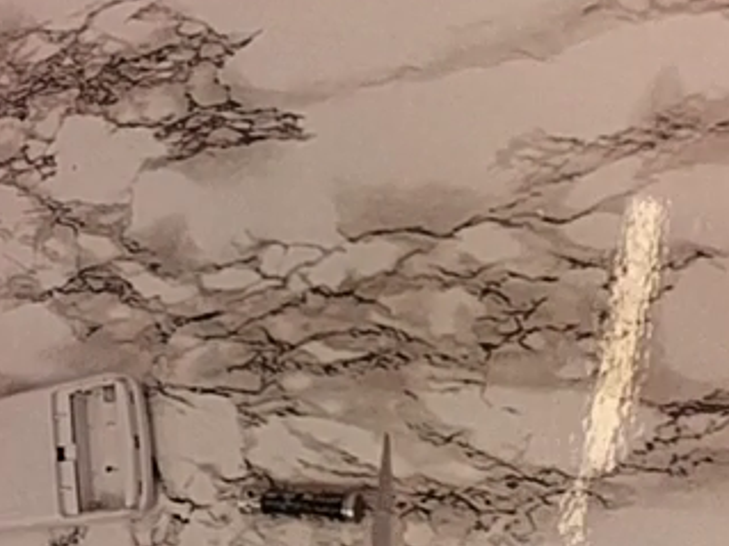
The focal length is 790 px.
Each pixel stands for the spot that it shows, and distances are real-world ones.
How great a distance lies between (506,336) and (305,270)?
0.249 feet

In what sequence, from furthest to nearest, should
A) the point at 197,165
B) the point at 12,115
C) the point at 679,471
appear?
the point at 12,115 > the point at 197,165 > the point at 679,471

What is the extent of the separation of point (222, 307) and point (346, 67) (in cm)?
10.3

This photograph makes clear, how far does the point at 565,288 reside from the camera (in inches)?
9.85

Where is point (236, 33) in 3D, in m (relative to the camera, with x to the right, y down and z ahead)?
(-0.054, -0.102, 0.321)

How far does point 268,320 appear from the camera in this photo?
10.99 inches

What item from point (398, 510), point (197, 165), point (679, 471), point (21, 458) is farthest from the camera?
point (197, 165)

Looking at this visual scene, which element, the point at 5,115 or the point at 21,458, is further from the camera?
the point at 5,115

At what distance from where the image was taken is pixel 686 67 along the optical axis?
258mm

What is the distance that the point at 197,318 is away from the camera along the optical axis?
0.946 feet

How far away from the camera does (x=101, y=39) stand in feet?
1.137

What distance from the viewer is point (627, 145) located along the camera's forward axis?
0.257 meters

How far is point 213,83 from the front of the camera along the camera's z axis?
0.317 meters

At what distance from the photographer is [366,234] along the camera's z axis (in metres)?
0.277

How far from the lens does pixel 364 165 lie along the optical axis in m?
0.285

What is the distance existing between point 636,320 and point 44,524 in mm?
223

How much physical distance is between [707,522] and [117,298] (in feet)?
0.753

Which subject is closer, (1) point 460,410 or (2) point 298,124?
(1) point 460,410

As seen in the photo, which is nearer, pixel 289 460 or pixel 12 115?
pixel 289 460

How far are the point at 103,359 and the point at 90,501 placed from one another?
0.184 feet

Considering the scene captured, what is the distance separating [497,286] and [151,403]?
13.3 cm

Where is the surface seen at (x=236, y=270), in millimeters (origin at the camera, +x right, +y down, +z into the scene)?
(-47, -1, 289)

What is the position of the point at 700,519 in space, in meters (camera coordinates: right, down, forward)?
(0.103, 0.074, 0.217)
